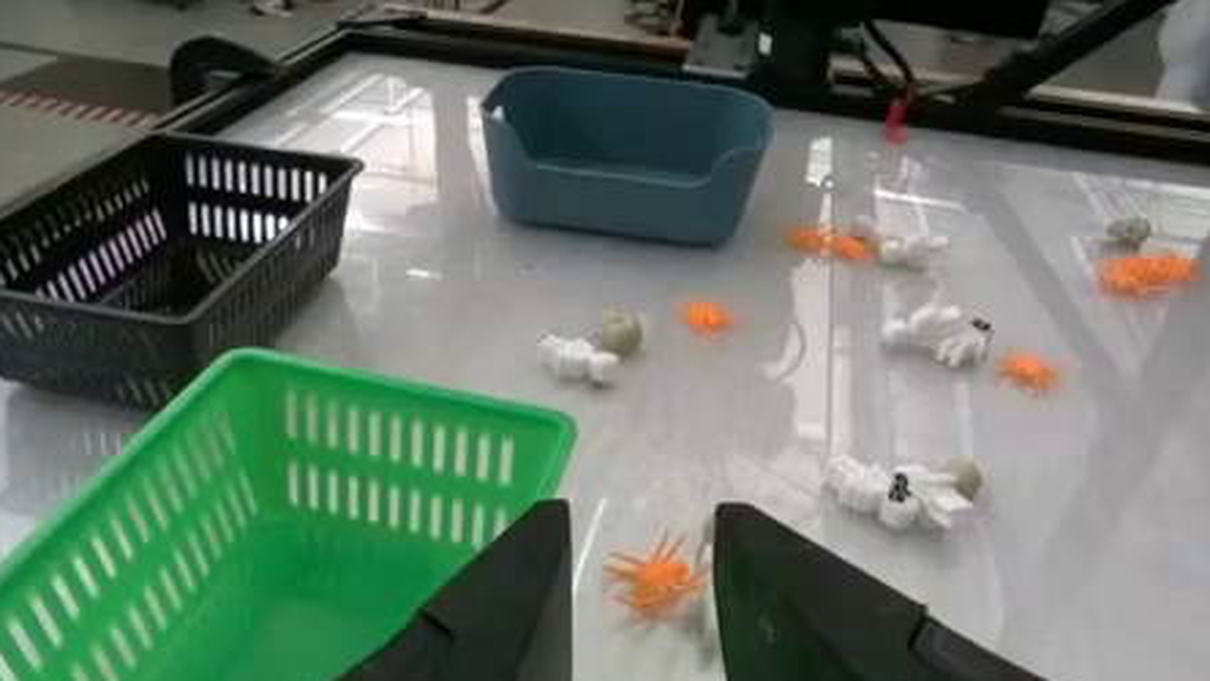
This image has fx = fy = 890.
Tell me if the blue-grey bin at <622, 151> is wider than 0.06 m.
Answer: Yes
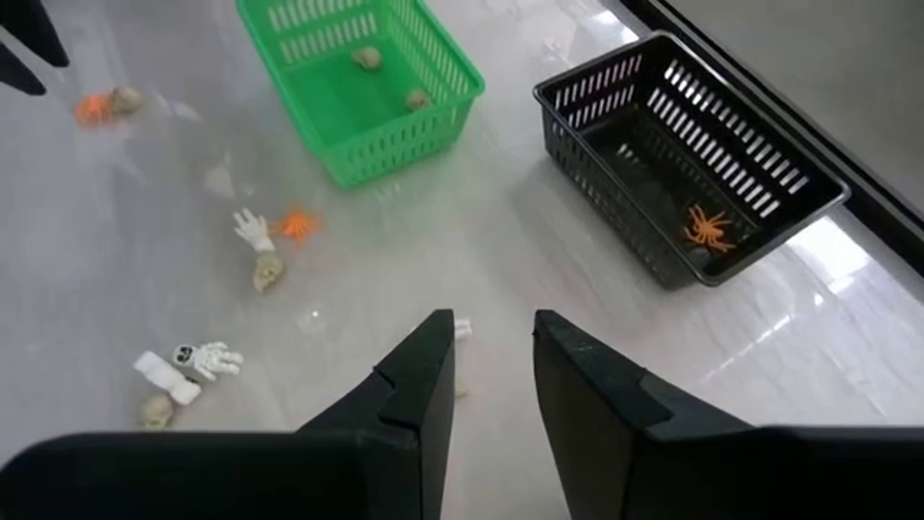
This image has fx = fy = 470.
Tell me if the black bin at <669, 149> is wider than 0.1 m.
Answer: Yes
